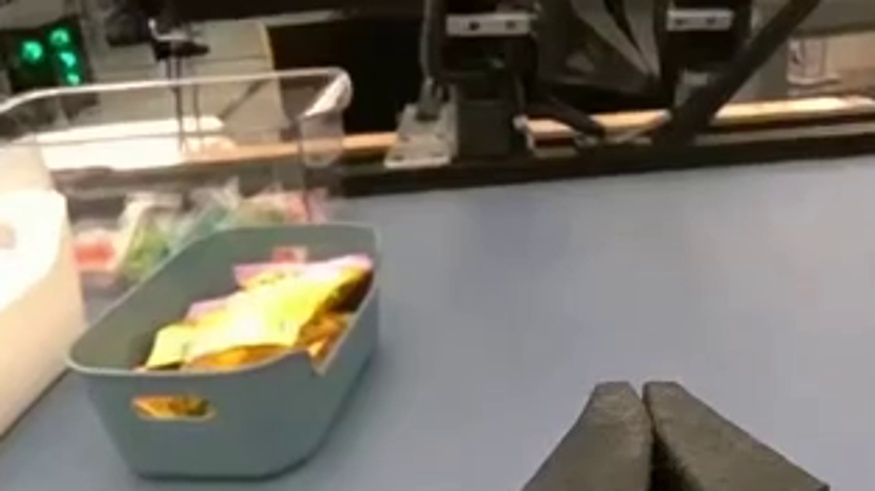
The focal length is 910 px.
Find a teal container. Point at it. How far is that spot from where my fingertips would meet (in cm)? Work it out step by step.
Where the fingertips would meet: at (641, 444), depth ≈ 11.0 cm
Teal container: at (259, 430), depth ≈ 36.9 cm
Forward = object depth - fingertip depth = 36.9 - 11.0 = 25.9 cm
Right of the fingertips ≈ -13.1 cm
Down from the fingertips ≈ 4.0 cm
Distance = sqrt(forward^2 + right^2 + down^2) = sqrt(25.9^2 + (-13.1)^2 + 4.0^2) = 29.3 cm
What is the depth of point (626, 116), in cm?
77.0
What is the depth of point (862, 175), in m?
0.669
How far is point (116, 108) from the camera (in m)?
0.691
